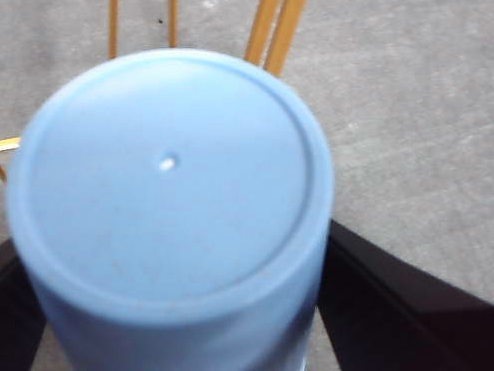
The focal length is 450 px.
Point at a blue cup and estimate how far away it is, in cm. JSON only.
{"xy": [169, 191], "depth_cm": 7.7}
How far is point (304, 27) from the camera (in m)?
0.31
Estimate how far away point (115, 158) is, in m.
0.08
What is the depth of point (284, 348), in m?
0.09
